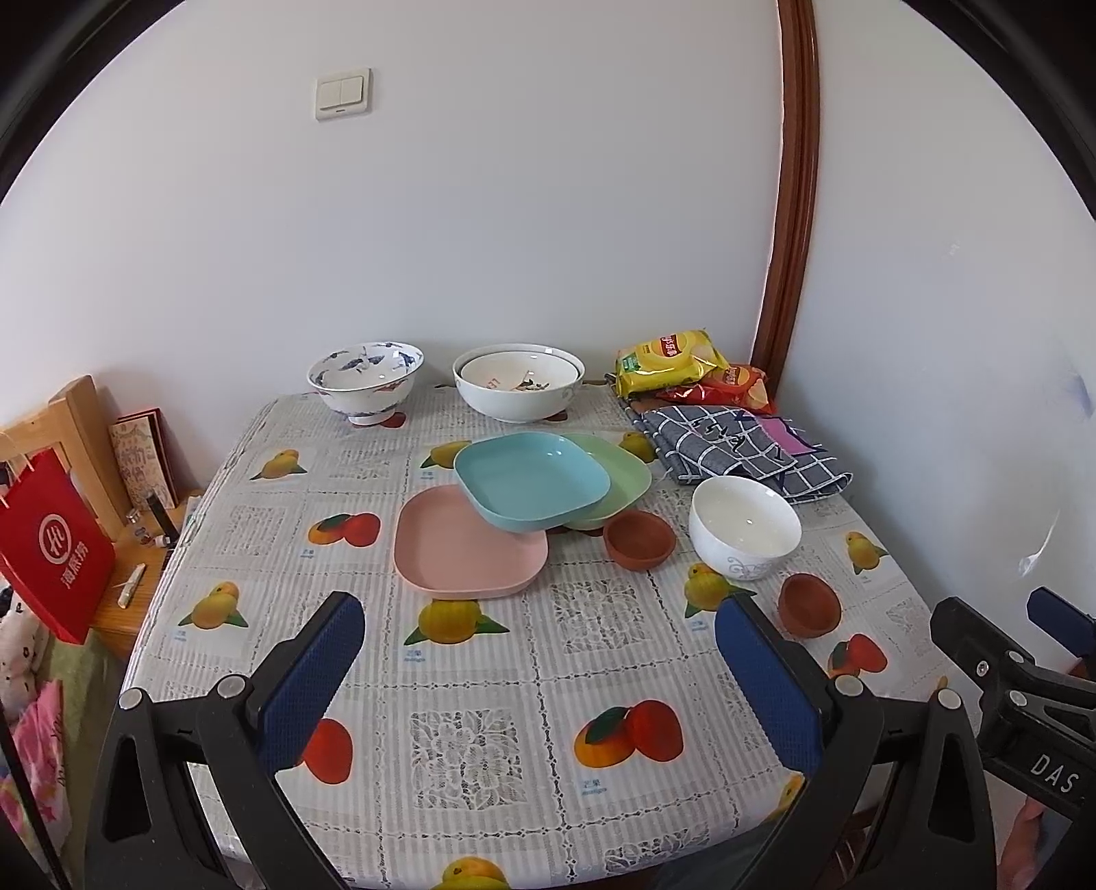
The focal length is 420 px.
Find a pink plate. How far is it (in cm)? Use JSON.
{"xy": [451, 554], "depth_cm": 39.8}
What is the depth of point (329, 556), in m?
0.386
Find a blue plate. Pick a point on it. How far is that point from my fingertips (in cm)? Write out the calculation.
Where the fingertips would meet: at (540, 586), depth ≈ 13.1 cm
Blue plate: at (522, 480), depth ≈ 44.6 cm
Ahead = object depth − fingertip depth = 44.6 − 13.1 = 31.5 cm
Right of the fingertips ≈ -1.9 cm
Down from the fingertips ≈ -3.1 cm
Straight-line distance = √(ahead² + right² + down²) = √(31.5² + (-1.9)² + (-3.1)²) = 31.7 cm
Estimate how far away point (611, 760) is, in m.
0.249
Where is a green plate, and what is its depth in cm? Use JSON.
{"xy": [629, 477], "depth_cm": 49.1}
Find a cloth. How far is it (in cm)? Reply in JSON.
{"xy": [462, 758], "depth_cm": 24.4}
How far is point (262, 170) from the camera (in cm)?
43.7
